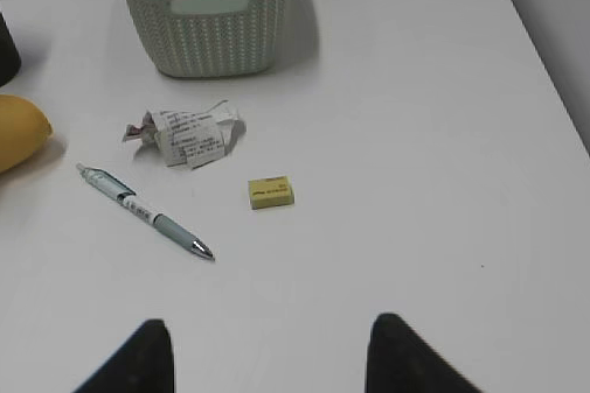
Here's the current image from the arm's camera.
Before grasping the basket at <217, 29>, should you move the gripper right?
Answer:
No
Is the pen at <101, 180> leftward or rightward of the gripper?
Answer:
Left
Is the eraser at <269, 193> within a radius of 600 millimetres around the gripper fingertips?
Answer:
Yes
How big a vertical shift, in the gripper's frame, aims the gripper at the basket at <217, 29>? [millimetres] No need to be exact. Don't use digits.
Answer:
Thirty-five millimetres up
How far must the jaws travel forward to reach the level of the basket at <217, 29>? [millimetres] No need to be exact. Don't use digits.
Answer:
Four hundred twenty millimetres
